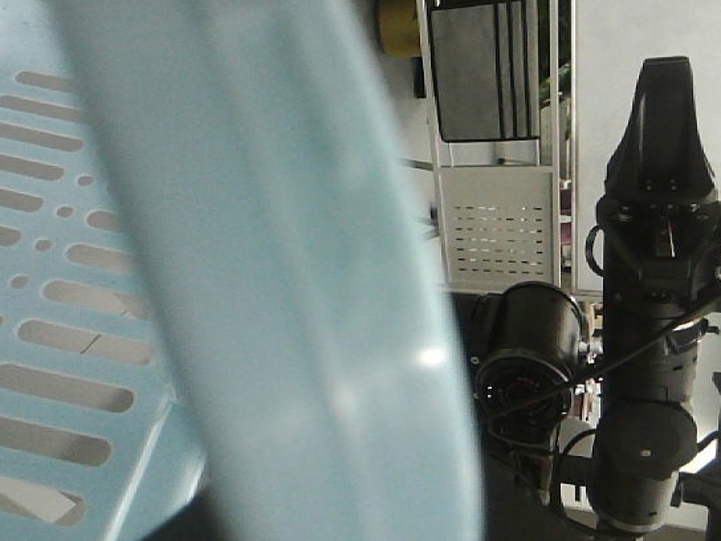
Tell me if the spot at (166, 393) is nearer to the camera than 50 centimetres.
Yep
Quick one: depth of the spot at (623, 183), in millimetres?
About 343 millimetres
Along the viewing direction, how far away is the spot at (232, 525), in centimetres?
About 7.0 centimetres
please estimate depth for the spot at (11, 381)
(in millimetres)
About 226 millimetres
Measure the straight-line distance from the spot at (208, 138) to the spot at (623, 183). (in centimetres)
About 32.6 centimetres
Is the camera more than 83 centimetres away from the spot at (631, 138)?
Nope
